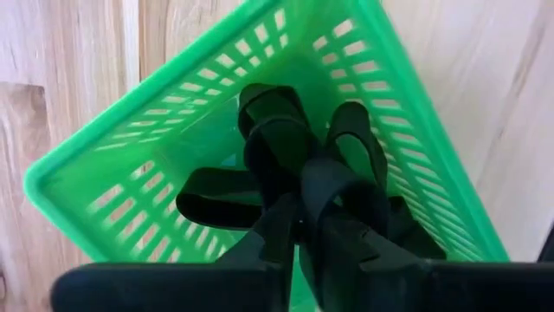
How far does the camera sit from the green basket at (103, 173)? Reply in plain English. About 10.0 centimetres.
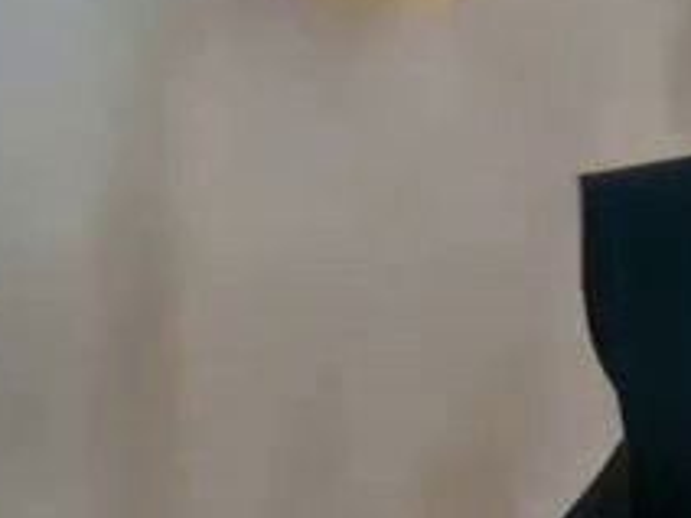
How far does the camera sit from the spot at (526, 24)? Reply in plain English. About 15.3 centimetres.
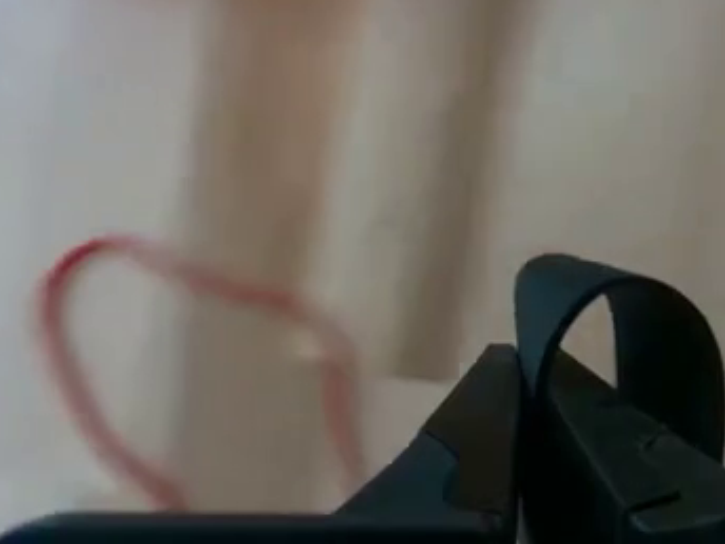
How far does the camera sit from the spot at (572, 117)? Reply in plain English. About 16.8 centimetres.
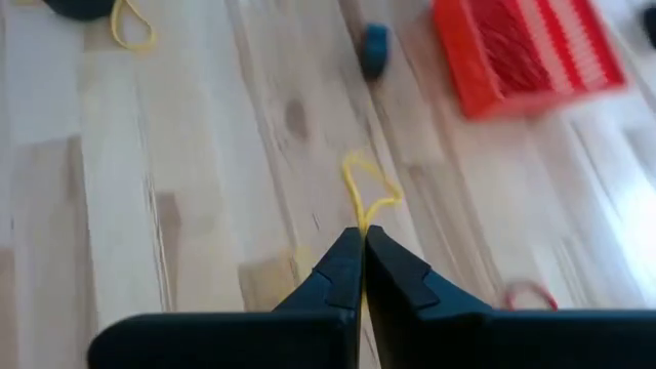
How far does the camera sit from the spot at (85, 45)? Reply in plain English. About 25.7 centimetres.
